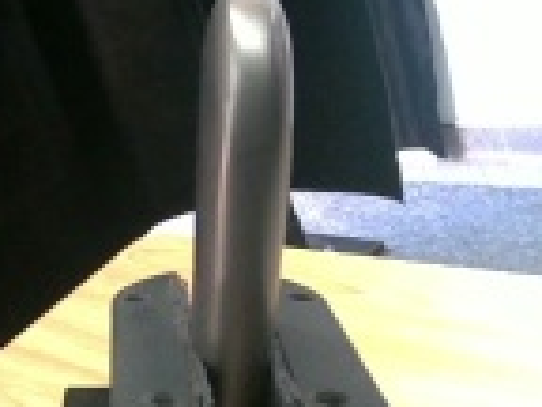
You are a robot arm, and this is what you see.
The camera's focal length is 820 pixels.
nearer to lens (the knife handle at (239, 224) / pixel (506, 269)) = the knife handle at (239, 224)
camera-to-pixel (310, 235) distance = 1.90 meters
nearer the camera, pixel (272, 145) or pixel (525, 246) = pixel (272, 145)
